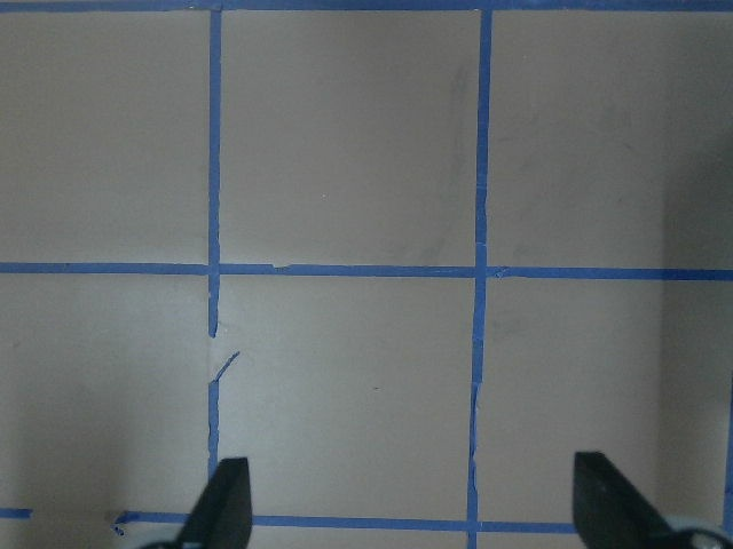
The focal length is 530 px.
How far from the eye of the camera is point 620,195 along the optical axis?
48.1 cm

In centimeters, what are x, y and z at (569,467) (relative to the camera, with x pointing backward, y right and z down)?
(-49.7, 18.4, 18.5)

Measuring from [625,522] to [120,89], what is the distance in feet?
1.708

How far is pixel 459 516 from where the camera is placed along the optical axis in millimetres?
502

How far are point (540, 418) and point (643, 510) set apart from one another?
1.323 ft

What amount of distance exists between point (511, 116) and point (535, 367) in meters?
0.232

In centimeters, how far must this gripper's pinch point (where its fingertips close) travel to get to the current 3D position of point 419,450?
35.9

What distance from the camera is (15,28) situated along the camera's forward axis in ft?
1.595

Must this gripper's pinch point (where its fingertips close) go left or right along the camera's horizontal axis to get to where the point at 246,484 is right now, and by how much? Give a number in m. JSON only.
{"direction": "left", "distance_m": 0.045}

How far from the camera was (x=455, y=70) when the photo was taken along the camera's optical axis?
478 mm

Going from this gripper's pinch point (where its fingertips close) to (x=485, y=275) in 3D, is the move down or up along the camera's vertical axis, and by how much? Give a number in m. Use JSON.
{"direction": "up", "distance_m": 0.056}

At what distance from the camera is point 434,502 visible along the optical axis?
50.2cm

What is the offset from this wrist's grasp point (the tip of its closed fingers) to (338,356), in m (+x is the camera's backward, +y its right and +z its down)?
(-0.337, -0.044, 0.020)

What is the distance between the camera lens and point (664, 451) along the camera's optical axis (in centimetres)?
49.4

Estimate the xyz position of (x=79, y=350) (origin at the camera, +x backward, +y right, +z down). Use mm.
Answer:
(-503, -280, 76)

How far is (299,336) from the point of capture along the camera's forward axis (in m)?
0.497

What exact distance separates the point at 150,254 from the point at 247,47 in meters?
0.211

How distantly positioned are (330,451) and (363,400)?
58 millimetres

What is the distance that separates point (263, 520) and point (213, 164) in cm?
34.3

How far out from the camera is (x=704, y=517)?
49.6 centimetres

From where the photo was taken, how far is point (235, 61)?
483mm

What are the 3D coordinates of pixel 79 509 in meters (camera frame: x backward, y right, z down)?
(-0.512, -0.286, 0.233)
